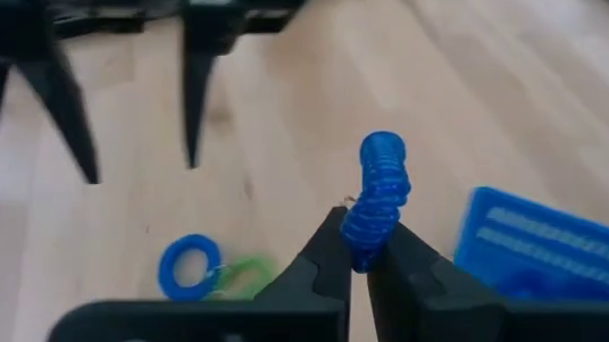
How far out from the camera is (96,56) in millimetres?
433

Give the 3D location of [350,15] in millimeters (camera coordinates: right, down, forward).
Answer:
(56, -188, 439)

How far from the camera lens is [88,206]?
0.320 metres

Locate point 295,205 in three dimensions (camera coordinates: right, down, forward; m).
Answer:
(-0.006, 0.028, 0.302)

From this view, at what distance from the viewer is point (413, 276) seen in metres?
0.065

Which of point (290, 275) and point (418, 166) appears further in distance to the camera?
point (418, 166)

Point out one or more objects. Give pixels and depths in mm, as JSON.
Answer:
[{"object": "blue spring keychain", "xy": [378, 199], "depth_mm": 81}]

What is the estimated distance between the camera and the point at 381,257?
83mm

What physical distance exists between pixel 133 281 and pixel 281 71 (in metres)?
0.243

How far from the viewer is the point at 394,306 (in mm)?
73

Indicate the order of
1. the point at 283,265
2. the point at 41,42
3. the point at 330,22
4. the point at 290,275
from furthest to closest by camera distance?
1. the point at 330,22
2. the point at 283,265
3. the point at 41,42
4. the point at 290,275

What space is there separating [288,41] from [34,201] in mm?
292

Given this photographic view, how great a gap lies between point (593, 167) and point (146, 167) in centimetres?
38.9

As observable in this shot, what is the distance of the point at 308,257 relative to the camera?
73 mm

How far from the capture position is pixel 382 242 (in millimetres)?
82

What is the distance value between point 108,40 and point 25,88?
0.336ft

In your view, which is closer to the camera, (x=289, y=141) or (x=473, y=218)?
(x=473, y=218)

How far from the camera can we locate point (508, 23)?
1.347 feet
